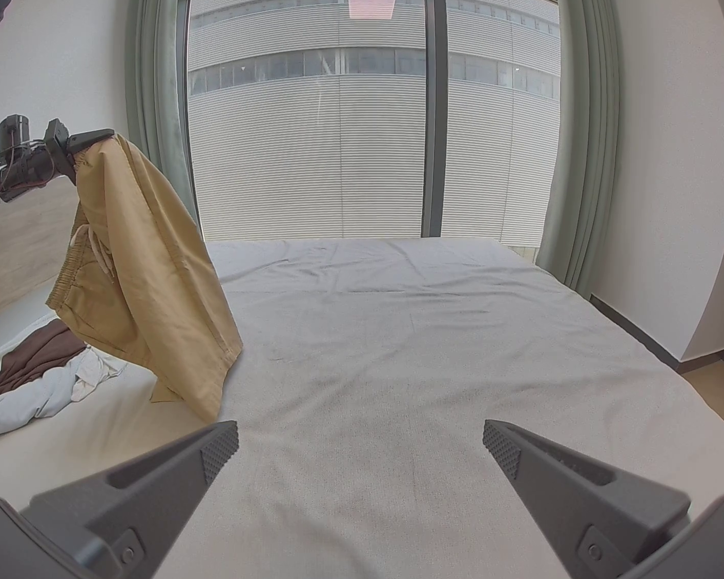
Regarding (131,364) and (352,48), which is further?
(352,48)

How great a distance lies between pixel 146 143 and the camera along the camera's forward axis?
1.104 m

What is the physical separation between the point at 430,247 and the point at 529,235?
28.59 inches

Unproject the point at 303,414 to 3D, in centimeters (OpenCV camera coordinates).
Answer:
(-9.1, 19.4, 38.4)

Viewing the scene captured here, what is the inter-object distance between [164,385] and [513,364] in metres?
0.676

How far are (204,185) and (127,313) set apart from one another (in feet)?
4.605

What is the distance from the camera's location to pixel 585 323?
0.592 meters

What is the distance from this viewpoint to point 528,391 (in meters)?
0.398

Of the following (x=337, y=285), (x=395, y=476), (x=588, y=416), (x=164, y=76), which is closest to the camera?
(x=395, y=476)

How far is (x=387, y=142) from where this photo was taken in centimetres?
135.5

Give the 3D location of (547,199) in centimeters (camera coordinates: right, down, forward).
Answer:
(109.9, -53.1, 133.1)

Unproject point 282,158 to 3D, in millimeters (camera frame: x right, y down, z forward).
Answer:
(-447, -740, 1374)

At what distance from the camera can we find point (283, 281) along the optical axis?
85.5 cm

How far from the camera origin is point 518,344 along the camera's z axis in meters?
0.527

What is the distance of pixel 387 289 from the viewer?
2.616 feet

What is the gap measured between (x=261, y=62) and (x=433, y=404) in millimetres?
1762

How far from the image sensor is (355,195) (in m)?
1.468

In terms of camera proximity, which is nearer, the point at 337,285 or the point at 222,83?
the point at 337,285

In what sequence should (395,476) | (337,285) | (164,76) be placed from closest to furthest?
(395,476), (337,285), (164,76)

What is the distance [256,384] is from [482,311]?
566 millimetres

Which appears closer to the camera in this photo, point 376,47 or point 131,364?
point 131,364

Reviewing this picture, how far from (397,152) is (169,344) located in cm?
142.5

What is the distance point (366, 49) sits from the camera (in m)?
1.137
